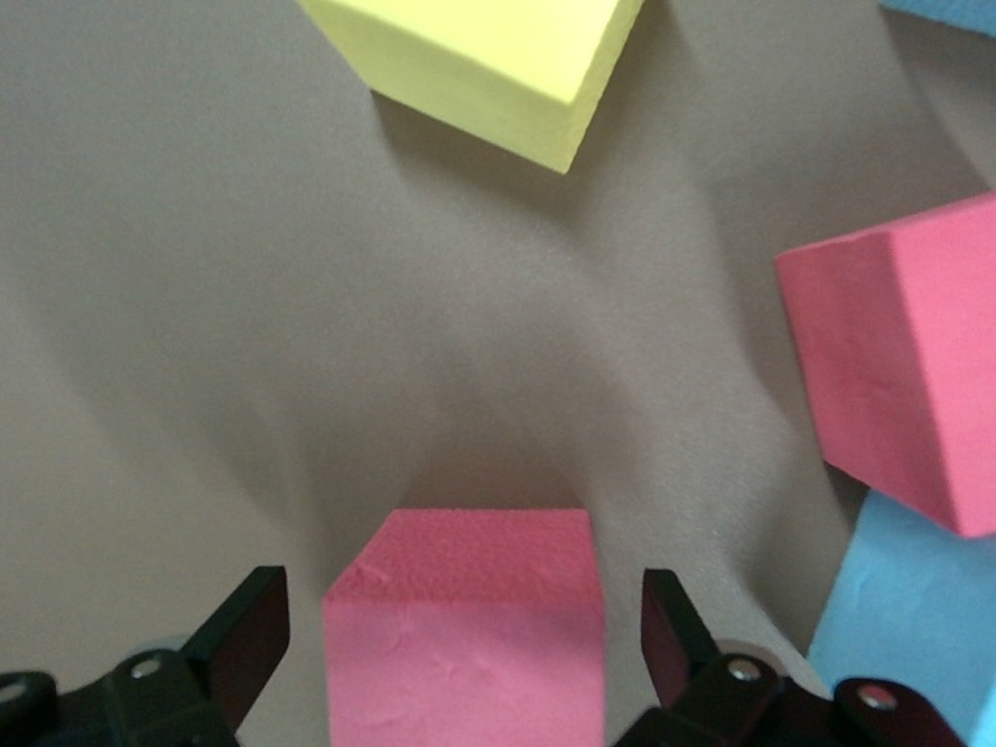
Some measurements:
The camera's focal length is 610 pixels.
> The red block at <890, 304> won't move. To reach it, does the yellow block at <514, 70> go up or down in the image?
Down
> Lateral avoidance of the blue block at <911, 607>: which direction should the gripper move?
Left
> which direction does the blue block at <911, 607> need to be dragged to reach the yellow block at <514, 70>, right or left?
Left
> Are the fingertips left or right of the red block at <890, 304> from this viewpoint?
Left
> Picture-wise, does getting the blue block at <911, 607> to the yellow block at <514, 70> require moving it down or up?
Up
